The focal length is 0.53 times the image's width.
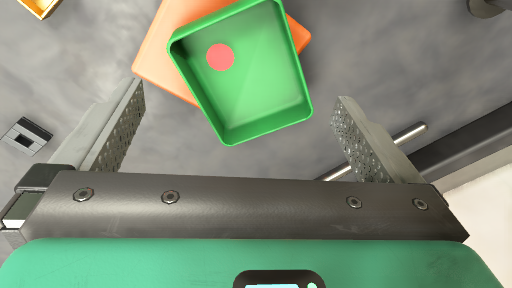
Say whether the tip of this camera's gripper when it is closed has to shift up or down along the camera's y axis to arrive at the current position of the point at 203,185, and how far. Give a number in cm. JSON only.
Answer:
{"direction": "down", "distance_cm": 3.6}

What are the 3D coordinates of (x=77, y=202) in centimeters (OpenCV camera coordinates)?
(-4.3, 1.4, 6.6)

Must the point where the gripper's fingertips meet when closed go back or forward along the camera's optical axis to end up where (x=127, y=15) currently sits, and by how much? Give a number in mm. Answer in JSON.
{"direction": "forward", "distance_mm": 86}

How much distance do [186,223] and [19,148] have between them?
0.35 metres

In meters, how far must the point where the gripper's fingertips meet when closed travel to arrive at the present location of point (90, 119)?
0.08

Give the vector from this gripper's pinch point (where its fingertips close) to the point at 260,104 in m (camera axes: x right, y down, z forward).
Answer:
(0.012, -0.018, 0.134)

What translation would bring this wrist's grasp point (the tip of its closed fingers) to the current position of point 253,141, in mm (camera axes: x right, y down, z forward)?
(4, 21, 185)

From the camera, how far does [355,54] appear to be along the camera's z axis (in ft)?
0.94

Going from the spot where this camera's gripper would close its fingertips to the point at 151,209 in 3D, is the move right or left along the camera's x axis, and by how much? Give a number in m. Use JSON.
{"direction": "left", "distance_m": 0.018}

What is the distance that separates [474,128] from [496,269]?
1.51 m

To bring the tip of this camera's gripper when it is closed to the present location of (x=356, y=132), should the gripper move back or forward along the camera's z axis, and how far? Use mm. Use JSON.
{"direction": "back", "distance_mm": 24}

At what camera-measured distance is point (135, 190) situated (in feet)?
0.23

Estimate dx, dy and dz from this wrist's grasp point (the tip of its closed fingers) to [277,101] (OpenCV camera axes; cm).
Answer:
(3.1, -2.1, 13.4)

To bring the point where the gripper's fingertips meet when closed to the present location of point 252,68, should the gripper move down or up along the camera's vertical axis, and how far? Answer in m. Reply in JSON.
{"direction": "up", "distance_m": 0.050}

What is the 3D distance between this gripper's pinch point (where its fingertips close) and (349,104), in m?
0.06

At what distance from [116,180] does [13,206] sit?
0.03 m

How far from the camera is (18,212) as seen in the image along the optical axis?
0.240 feet

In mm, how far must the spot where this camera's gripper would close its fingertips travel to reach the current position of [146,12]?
156

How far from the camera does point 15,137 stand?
300mm

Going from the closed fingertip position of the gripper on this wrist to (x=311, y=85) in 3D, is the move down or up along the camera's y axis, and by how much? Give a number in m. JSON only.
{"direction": "up", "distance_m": 0.040}
